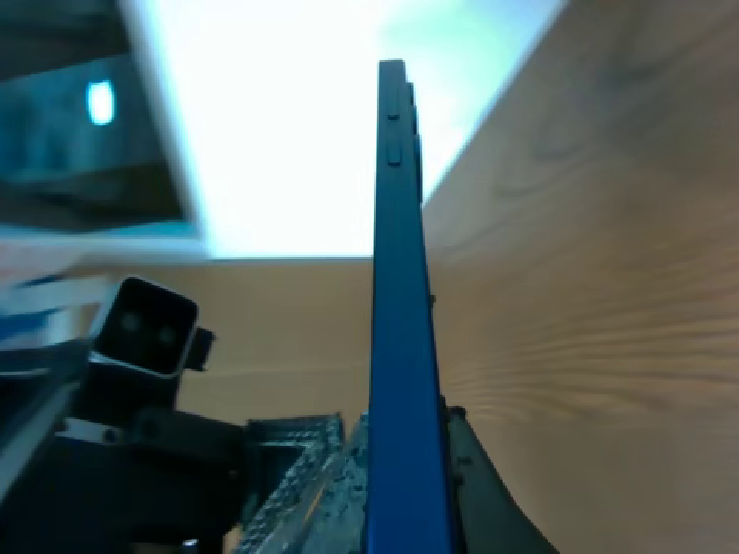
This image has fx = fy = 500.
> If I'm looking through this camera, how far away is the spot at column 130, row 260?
35.0 inches.
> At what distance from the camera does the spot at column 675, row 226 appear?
12.3 inches.
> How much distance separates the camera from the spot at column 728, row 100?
10.8 inches.
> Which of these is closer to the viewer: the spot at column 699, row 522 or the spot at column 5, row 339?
The spot at column 699, row 522.
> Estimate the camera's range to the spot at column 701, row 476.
11.6 inches.
